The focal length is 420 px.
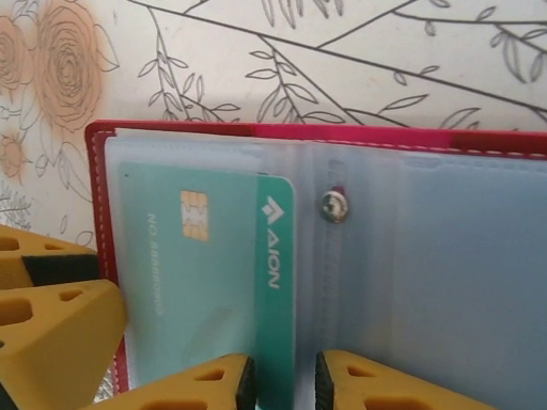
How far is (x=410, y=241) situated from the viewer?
7.3 cm

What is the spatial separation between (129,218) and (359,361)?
0.217 ft

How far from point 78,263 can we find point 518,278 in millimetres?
120

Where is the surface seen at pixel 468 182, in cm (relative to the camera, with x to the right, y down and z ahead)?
(3.1, -0.4, 6.6)

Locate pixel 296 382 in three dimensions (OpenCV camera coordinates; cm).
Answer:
(0.5, 3.7, 8.7)

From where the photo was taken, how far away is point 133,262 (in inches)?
4.42

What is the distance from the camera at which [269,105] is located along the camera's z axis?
0.314 ft

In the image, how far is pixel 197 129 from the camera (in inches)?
4.10

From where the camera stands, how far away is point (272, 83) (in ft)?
0.310

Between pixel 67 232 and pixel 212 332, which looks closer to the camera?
pixel 212 332

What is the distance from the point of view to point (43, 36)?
0.146 metres

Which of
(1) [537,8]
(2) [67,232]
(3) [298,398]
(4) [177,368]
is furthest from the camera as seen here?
(2) [67,232]

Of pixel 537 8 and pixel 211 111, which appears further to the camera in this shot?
pixel 211 111

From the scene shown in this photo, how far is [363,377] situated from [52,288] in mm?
81

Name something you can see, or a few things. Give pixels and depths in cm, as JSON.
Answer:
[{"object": "teal card", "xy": [197, 286], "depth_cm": 9.7}, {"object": "snap", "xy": [333, 206], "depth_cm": 8.0}]

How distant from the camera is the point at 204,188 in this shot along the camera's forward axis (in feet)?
0.293

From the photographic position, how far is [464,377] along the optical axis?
73 mm

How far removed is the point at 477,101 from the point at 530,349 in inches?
1.64
